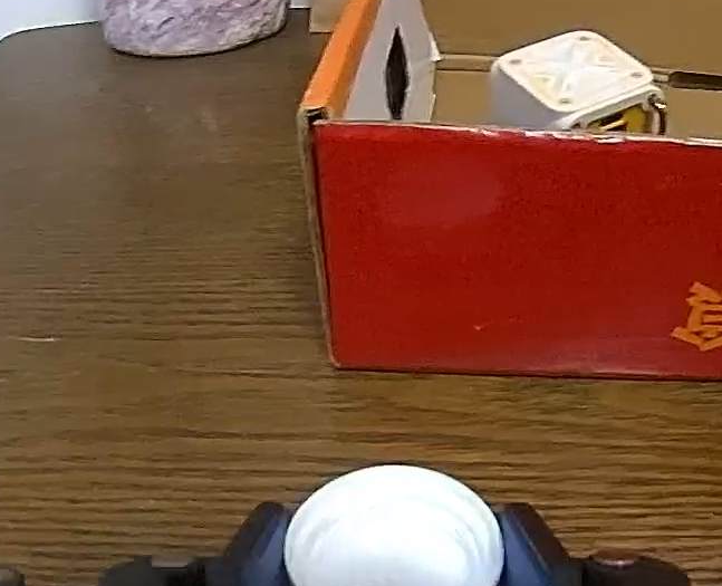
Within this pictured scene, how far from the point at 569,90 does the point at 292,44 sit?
0.235 meters

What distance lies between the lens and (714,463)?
7.34 inches

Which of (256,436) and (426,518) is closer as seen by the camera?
(426,518)

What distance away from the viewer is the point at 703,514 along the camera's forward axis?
0.175m

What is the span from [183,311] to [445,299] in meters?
0.087

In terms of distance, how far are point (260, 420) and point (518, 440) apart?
0.065 metres

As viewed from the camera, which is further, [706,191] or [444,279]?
[444,279]

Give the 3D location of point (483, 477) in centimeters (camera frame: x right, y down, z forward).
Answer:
(2.8, 4.3, 18.9)

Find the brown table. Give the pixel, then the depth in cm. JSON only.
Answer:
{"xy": [11, 355], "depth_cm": 23.4}

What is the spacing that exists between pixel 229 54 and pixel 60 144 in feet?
0.402

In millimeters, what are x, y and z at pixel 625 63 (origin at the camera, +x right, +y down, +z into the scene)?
(84, -74, 251)

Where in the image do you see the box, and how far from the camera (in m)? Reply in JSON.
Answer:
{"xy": [570, 267], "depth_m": 0.190}

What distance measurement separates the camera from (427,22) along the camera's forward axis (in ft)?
1.265

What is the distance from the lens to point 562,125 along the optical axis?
0.239 metres

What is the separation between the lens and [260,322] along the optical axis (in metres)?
0.242

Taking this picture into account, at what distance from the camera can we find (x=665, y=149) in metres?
0.167

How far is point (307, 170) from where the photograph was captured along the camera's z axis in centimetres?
18.6

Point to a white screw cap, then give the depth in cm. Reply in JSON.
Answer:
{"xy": [395, 578], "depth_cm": 13.8}

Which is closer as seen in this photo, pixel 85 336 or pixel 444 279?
pixel 444 279

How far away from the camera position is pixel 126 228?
0.290 metres
